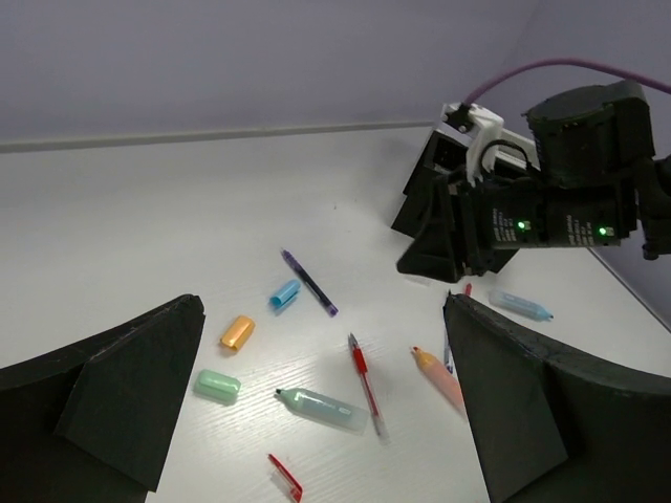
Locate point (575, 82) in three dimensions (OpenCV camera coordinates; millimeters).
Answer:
(458, -339, 785)

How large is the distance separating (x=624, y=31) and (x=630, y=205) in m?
0.61

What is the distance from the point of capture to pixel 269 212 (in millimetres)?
601

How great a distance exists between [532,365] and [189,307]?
106 mm

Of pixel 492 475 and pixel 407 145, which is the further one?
pixel 407 145

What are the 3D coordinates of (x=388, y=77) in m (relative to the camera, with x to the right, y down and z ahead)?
(0.098, -0.354, 0.801)

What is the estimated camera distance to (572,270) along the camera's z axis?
716 millimetres

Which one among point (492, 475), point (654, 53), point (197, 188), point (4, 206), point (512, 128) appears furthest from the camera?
point (512, 128)

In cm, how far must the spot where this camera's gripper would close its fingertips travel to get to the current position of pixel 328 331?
36.0

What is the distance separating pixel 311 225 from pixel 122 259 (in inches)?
10.04

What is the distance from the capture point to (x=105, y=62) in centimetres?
56.1

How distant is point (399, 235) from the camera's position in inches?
25.57

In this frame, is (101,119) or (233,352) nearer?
(233,352)

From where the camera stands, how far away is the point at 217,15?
0.58 meters

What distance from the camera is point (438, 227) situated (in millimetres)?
374

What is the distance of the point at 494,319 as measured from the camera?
0.369 feet

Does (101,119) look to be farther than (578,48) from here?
No

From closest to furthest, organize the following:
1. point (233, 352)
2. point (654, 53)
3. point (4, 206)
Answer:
point (233, 352), point (4, 206), point (654, 53)

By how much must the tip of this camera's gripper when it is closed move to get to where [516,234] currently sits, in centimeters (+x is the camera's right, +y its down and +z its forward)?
(15.2, -3.5, 18.6)

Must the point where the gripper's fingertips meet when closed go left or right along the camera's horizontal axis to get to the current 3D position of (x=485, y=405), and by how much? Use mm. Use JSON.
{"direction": "right", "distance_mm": 46}

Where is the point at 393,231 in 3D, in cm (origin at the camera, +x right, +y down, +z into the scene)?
(8.7, -4.2, 65.1)

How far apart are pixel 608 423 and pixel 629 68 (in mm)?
867

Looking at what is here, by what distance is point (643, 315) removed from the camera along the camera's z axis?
690 mm

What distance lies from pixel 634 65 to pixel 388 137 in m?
0.44

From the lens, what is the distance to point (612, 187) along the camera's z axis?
0.939ft

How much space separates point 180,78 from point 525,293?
631 mm

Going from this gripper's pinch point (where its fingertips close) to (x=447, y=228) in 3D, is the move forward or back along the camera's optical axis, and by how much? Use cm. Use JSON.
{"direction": "forward", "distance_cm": 21.3}
